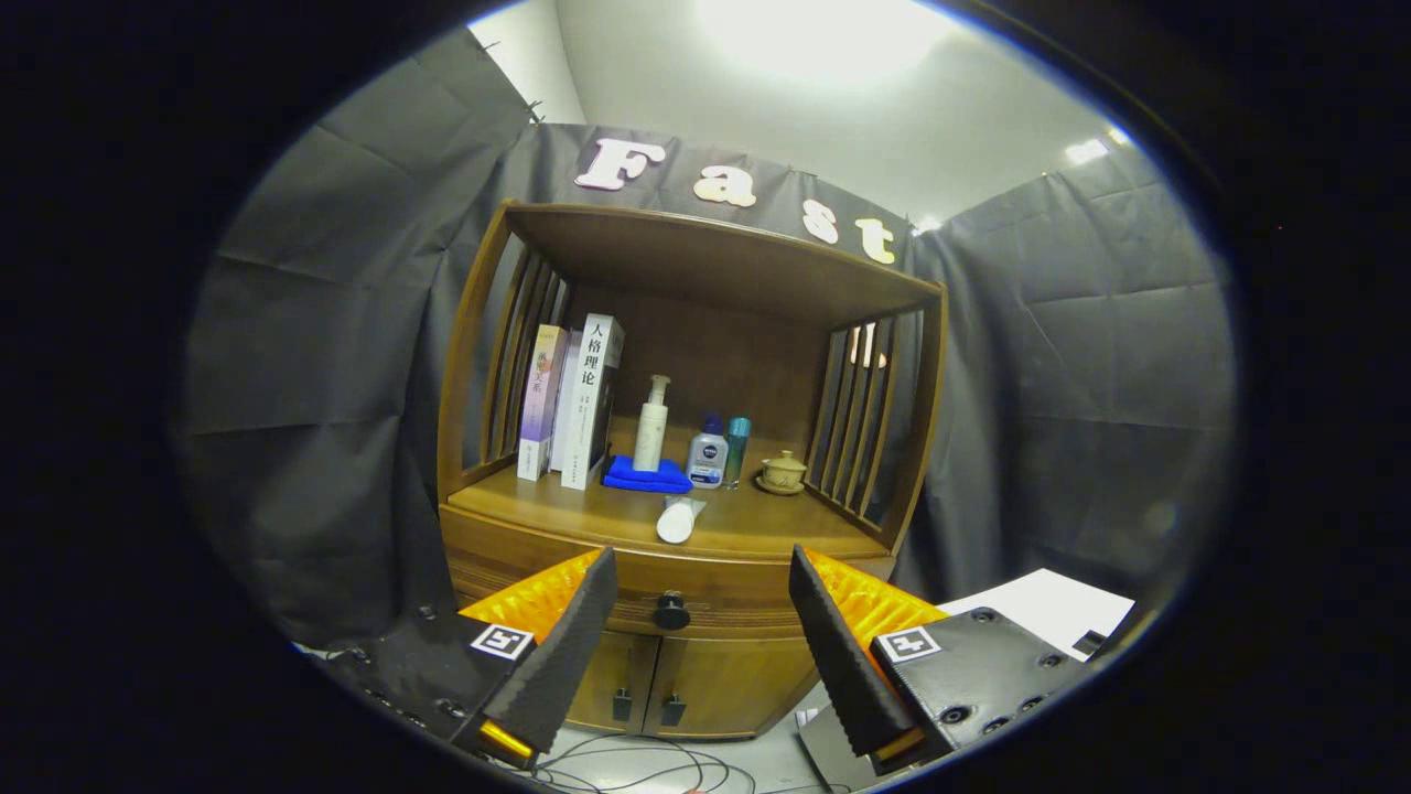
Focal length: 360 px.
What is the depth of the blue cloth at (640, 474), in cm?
55.4
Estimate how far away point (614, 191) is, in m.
1.182
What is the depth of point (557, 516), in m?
0.357
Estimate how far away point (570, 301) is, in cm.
64.4
